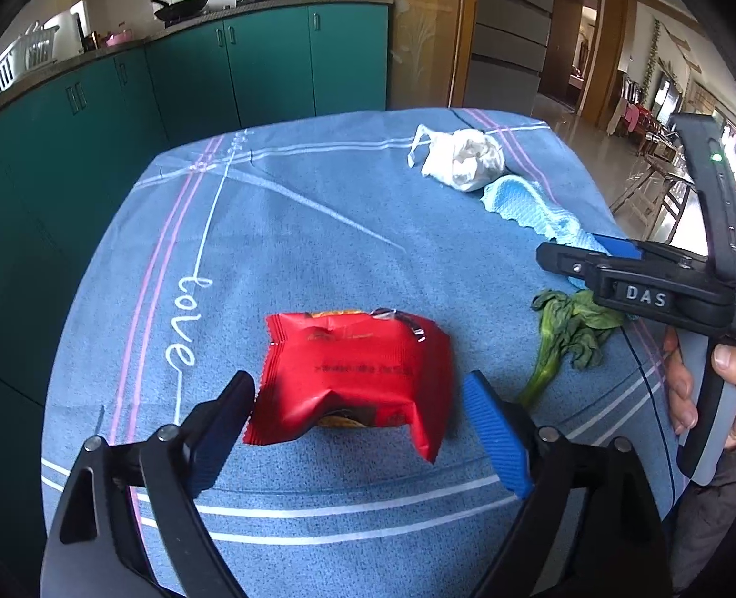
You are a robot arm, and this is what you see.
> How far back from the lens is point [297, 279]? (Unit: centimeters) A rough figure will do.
17
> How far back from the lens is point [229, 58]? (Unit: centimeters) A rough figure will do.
95
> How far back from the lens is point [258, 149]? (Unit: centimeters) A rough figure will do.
27
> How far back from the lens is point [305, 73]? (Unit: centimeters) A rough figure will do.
117
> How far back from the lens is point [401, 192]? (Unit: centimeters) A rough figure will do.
22
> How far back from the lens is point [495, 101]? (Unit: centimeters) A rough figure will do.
139
